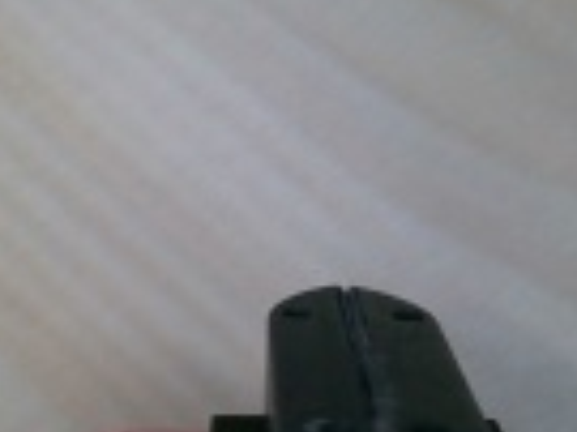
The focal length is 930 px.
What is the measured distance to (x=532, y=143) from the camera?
15.1 cm

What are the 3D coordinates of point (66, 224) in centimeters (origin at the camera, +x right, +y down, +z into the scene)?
(-3.5, 0.1, 14.7)

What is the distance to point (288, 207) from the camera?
0.147m

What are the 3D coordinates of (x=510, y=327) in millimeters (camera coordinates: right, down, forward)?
(33, 17, 140)

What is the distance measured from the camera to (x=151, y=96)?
0.154 metres

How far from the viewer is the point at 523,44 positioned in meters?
0.157

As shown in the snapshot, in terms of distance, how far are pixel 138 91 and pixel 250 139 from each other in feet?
0.067

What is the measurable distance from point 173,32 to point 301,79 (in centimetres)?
2.3

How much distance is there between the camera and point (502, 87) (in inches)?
6.08

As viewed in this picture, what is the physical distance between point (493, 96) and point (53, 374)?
0.083m

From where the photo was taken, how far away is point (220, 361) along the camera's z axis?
13.9 centimetres

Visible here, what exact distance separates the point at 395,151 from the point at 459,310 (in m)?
0.028

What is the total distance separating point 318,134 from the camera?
152 millimetres

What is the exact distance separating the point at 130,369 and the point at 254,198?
0.033 metres

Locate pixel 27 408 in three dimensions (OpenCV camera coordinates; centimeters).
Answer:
(-3.9, 2.9, 13.6)

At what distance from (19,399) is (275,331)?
57 millimetres

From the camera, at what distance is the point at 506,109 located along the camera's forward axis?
153mm

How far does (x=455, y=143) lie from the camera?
5.95 inches
